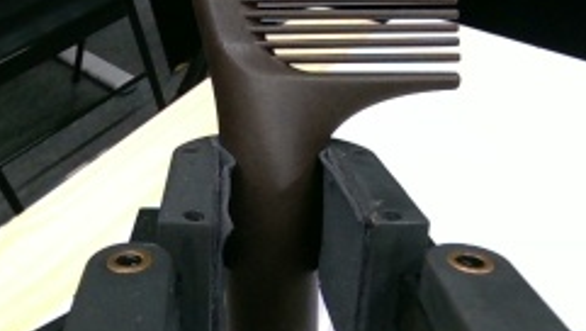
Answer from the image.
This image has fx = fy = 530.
foreground pick, the point at [378, 27] vs the point at [536, 93]: point at [378, 27]
foreground pick, the point at [528, 298] vs the point at [108, 132]: point at [528, 298]
foreground pick, the point at [49, 25] vs the point at [475, 137]: point at [475, 137]
the point at [20, 283] z distance from camera (centimeters): 31.1
